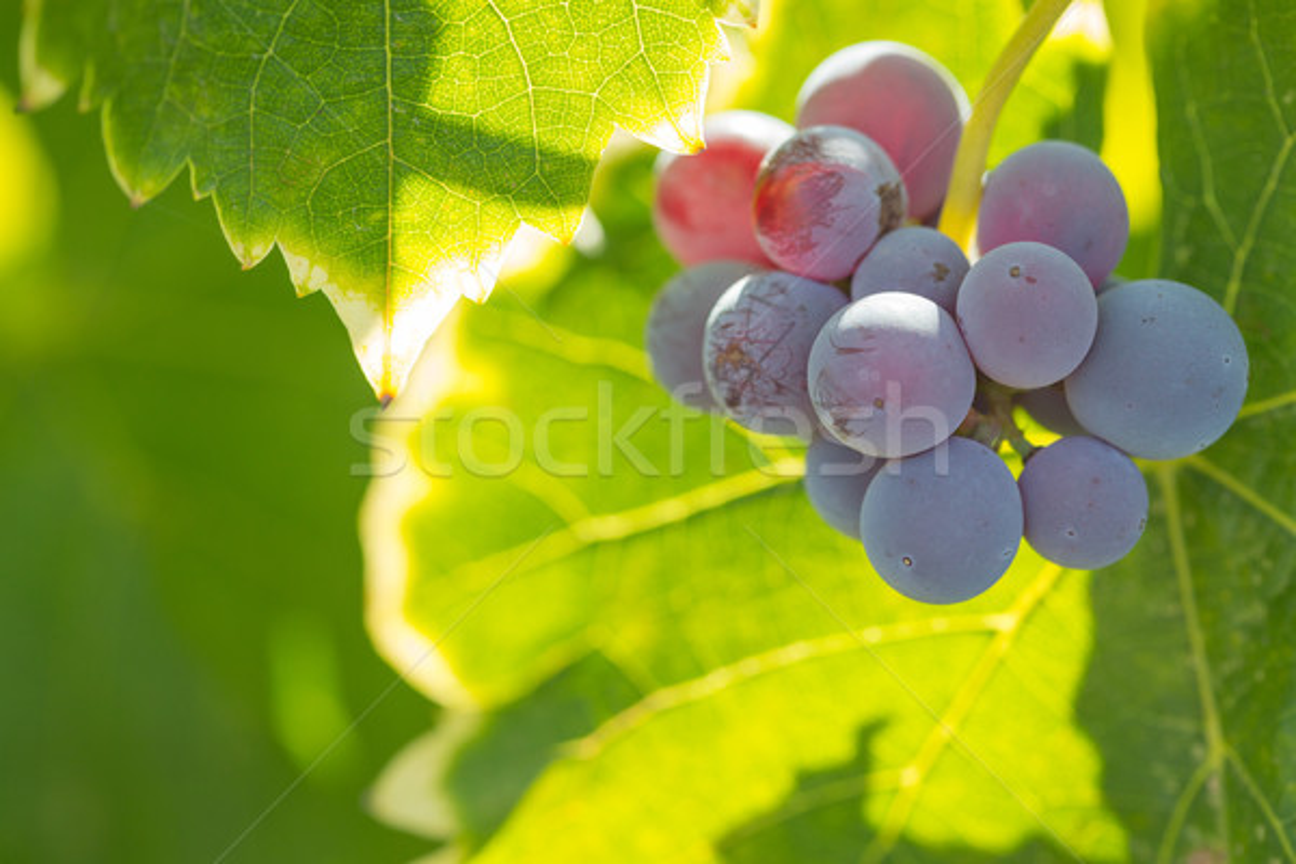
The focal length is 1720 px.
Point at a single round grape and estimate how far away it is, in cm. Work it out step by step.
Pixel: (1161, 370)
Edge pixels: (1128, 452), (1193, 288)
Size in pixels = sqrt((1193 - 1128)^2 + (452 - 288)^2) = 176 px
Physical size ≈ 1.5 cm
Distance from the camera = focal length * physical size / size in pixels = 1720 * 1.5 / 176 = 14.7 cm
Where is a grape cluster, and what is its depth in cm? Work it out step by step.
Pixel: (934, 329)
Edge pixels: (666, 160), (1145, 484)
Size in pixels = sqrt((1145 - 666)^2 + (484 - 160)^2) = 578 px
Physical size ≈ 5.0 cm
Distance from the camera = focal length * physical size / size in pixels = 1720 * 5.0 / 578 = 14.9 cm
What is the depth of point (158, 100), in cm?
15.9
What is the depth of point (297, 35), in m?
0.15
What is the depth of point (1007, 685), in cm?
19.5
